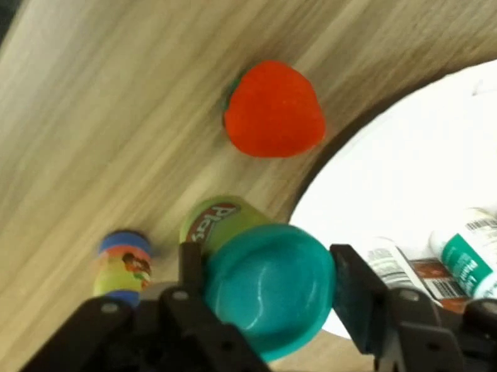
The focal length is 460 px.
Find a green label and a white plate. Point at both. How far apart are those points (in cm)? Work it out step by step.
Green label: pixel (467, 267), depth ≈ 27.5 cm
White plate: pixel (417, 169), depth ≈ 27.5 cm
Offset in the image plane ≈ 6.5 cm
Depth offset = 27.5 − 27.5 = 0.0 cm
Straight-line distance = √(offset in the image plane² + depth offset²) = √(6.5² + 0.0²) = 6.5 cm
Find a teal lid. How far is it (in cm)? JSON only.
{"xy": [269, 289], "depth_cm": 15.8}
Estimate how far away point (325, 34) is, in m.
0.224
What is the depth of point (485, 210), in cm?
29.9
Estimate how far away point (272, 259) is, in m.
0.154
